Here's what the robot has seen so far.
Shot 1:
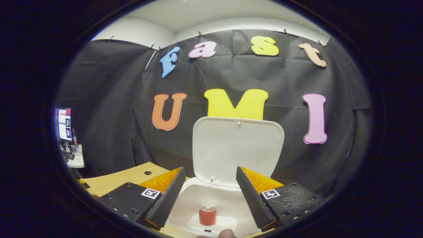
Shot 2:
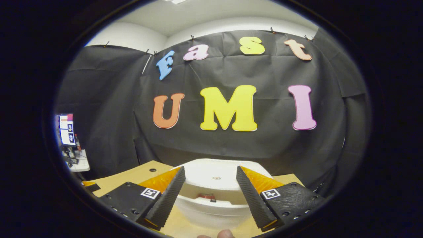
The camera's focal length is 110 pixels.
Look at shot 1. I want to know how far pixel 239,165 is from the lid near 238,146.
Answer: Straight line: 5.3 cm.
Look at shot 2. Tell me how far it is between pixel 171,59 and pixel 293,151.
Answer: I'd say 130.2 cm.
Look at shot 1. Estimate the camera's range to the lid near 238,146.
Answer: The camera is 20.2 cm from the lid near 238,146.
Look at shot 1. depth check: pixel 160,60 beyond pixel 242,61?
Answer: yes
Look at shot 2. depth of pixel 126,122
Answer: Pixel 126,122 sits about 79.6 cm away.
